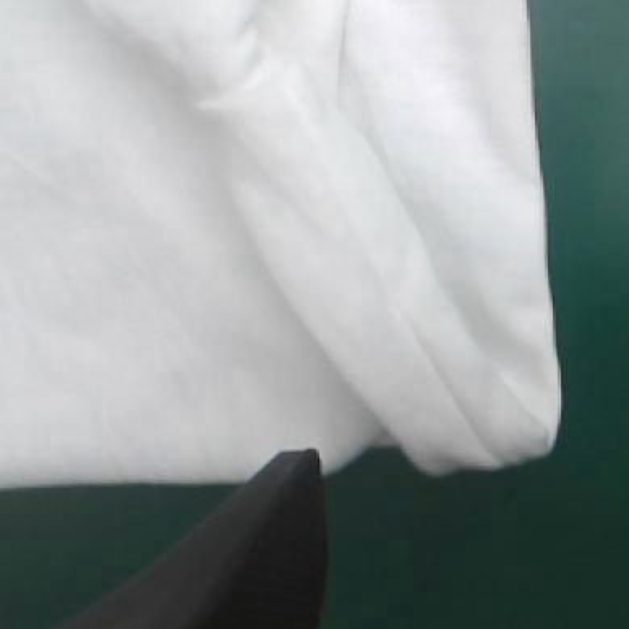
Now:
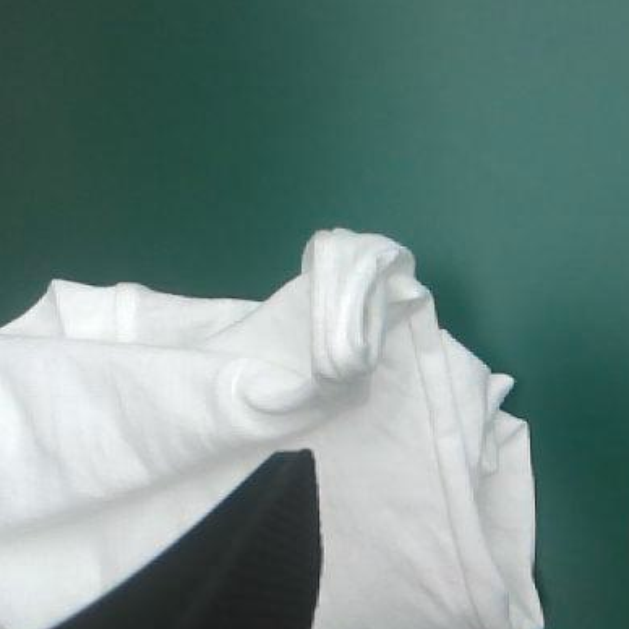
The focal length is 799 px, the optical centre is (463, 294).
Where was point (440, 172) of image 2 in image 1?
out of view
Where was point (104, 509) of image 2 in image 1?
out of view
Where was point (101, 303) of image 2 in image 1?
out of view
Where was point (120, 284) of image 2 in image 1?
out of view
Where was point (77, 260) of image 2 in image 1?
out of view
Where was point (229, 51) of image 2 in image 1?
out of view
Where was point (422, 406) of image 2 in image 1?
out of view
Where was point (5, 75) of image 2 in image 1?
out of view
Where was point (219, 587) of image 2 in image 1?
on the gripper
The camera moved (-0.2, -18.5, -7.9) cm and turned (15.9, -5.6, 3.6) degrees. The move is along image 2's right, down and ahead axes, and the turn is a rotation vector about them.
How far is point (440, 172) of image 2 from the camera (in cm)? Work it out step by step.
In image 1: out of view, so can't triangulate
Depth: about 26.5 cm
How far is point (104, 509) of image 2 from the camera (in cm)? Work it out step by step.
In image 1: out of view, so can't triangulate
Depth: about 27.2 cm
